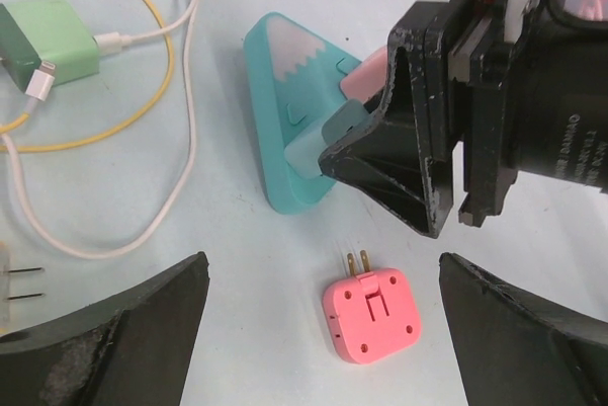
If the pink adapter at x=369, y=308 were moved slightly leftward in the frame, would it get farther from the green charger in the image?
no
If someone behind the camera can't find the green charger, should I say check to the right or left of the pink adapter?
left
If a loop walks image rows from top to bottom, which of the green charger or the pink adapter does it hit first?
the green charger
